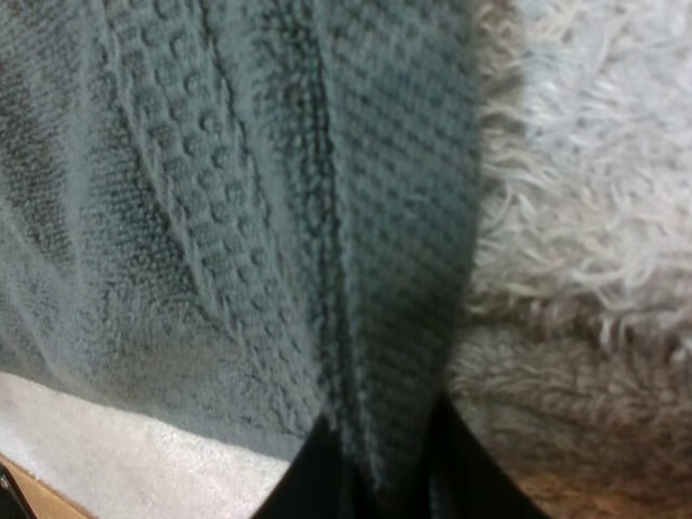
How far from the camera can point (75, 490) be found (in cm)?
33.6

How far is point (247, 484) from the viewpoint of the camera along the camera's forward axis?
21.1cm
